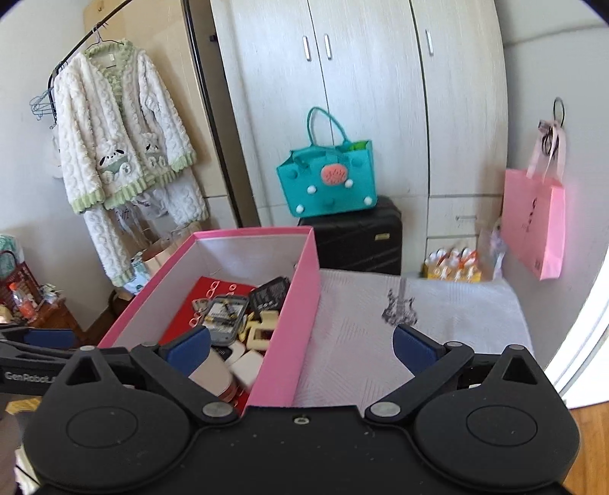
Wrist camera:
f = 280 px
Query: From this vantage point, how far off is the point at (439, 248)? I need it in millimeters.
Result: 1157 millimeters
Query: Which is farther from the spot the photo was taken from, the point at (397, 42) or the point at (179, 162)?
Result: the point at (179, 162)
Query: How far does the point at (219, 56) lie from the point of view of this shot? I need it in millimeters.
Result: 905 millimeters
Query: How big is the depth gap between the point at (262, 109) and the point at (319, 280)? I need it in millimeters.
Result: 514 millimeters
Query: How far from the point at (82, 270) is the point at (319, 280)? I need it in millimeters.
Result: 1516 millimeters
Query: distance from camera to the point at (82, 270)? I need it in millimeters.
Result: 1255 millimeters
